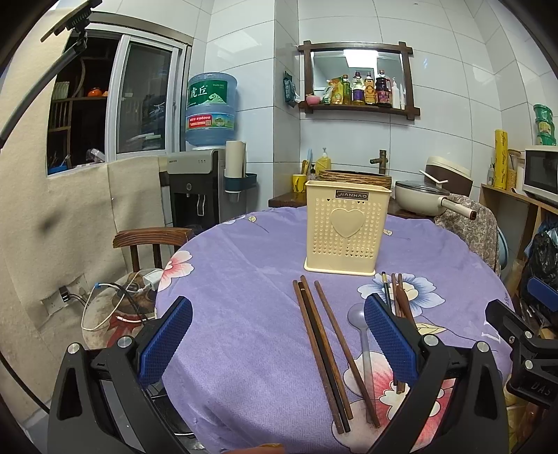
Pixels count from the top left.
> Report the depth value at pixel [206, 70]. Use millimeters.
Roughly 1008 millimeters from the viewpoint.
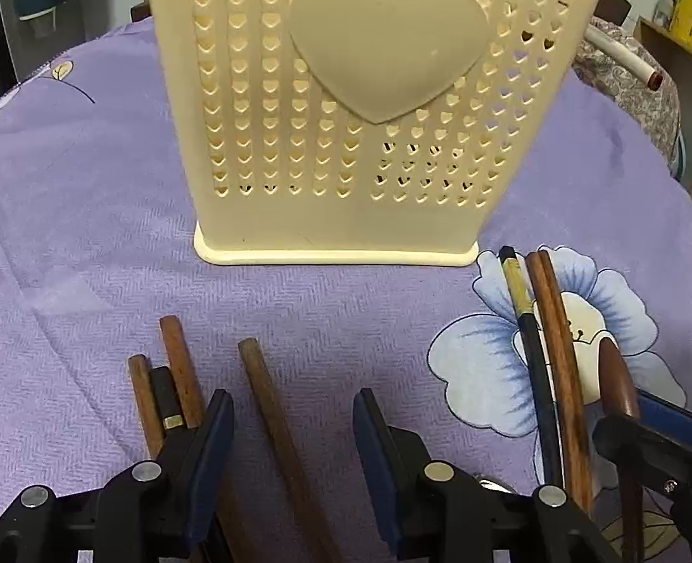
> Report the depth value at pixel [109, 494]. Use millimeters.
Roughly 58 millimeters from the viewpoint.
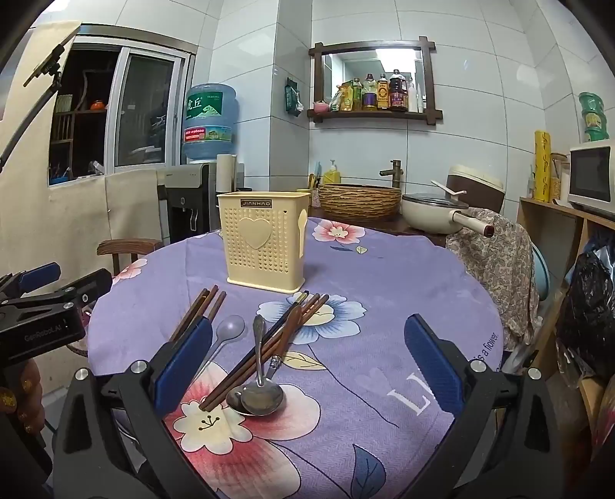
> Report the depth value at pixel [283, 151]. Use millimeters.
Roughly 1154 millimeters from the viewpoint.
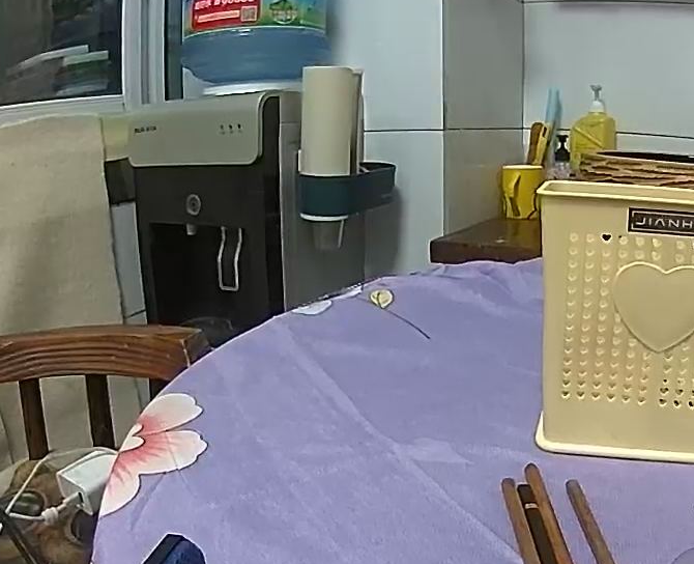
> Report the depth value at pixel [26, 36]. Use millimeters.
Roughly 990 millimeters from the viewpoint.
